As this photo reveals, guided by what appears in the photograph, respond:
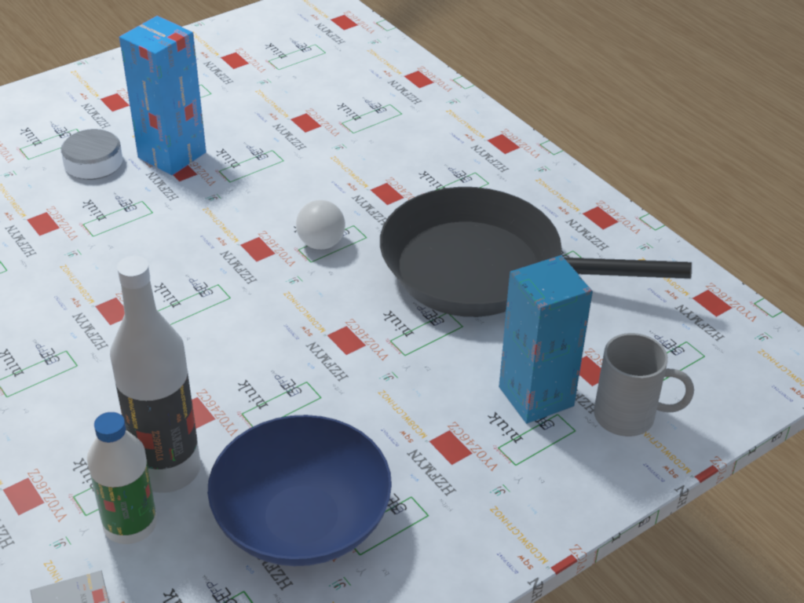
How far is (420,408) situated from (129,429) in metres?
0.35

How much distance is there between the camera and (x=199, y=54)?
206.6cm

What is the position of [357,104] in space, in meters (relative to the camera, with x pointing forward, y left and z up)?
(1.968, 0.069, 0.309)

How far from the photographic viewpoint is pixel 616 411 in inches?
57.00

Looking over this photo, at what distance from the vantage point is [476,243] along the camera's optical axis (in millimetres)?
1716

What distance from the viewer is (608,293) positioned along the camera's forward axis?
165.3cm

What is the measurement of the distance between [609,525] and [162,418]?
49.6 centimetres

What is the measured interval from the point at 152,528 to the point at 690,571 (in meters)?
1.33

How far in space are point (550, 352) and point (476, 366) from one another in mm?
157

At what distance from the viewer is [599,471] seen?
143.0 centimetres

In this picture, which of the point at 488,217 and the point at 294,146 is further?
the point at 294,146

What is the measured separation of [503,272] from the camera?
1674mm

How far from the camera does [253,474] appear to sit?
1.40m

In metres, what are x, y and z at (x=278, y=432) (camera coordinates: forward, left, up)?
(1.411, 0.139, -0.147)

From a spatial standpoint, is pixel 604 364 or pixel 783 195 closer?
pixel 604 364

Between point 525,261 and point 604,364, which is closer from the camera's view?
point 604,364

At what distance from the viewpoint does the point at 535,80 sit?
3606 millimetres
